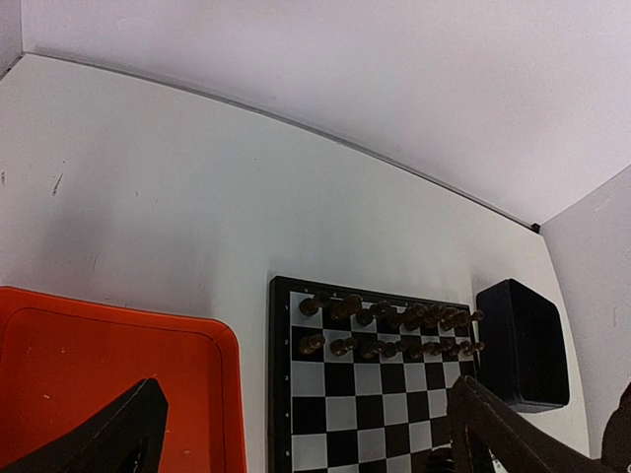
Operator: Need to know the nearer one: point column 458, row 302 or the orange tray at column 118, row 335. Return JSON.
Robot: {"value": "orange tray at column 118, row 335"}
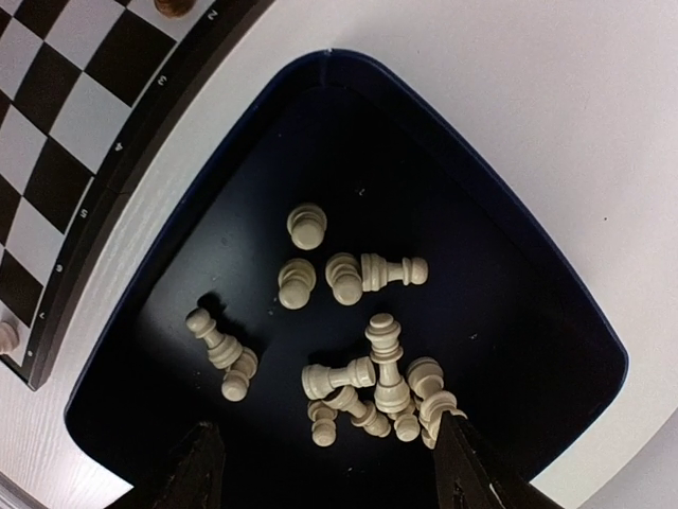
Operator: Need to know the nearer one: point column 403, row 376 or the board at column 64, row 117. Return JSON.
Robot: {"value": "board at column 64, row 117"}
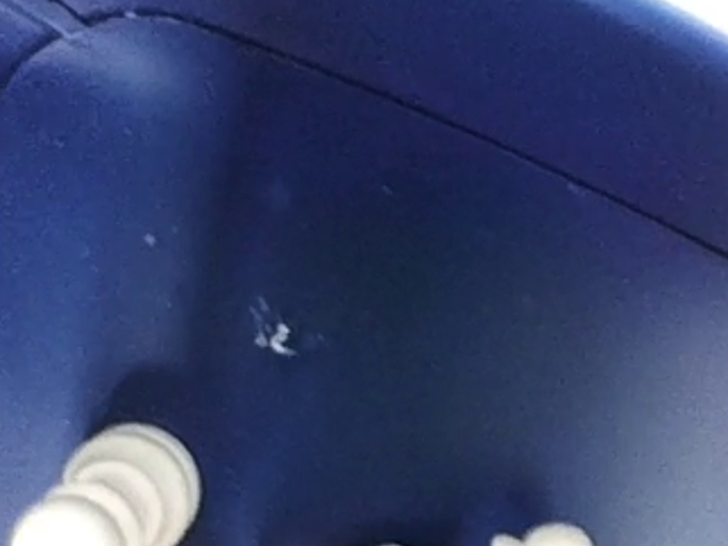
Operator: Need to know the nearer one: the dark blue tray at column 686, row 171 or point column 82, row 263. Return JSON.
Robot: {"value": "dark blue tray at column 686, row 171"}
